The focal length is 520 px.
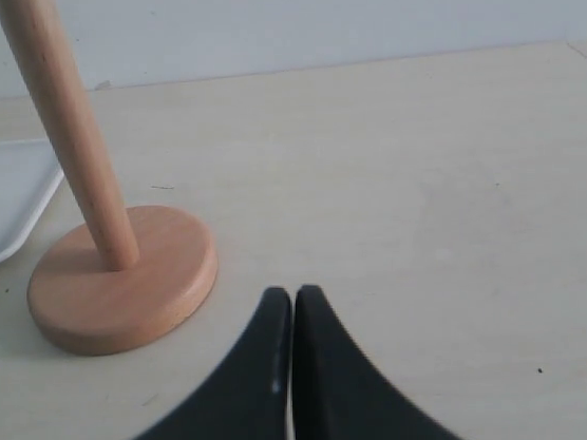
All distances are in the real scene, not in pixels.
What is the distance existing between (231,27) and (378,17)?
178 millimetres

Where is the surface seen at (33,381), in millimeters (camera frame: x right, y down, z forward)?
(-157, 97, 326)

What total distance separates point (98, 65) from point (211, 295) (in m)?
0.420

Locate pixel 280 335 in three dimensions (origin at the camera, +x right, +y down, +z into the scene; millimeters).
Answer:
(-2, 20, 94)

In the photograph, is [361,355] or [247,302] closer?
[361,355]

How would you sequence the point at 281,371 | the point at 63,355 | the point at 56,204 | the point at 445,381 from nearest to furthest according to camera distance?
the point at 281,371 → the point at 445,381 → the point at 63,355 → the point at 56,204

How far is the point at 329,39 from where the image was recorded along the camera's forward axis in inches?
24.91

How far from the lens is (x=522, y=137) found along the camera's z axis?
0.485 metres

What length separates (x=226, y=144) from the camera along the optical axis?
52.9cm

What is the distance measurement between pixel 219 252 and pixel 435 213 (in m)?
0.172

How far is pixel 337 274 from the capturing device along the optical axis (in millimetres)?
370

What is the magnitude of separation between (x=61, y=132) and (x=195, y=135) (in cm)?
27.1

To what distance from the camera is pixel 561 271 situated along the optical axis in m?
0.352

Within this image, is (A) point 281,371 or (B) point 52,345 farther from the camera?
(B) point 52,345

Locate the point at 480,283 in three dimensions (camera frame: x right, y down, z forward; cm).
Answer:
(12.5, 4.2, 35.1)

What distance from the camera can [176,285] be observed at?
34.9 centimetres

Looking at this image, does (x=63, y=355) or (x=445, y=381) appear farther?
(x=63, y=355)

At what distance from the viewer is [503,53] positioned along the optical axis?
63.8 cm

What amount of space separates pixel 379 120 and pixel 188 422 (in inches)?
19.52

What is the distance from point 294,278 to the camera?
0.371 meters

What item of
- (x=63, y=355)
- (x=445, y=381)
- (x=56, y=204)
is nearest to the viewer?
(x=445, y=381)

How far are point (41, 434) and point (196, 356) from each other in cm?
9.1

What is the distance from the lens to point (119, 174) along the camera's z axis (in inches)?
19.79
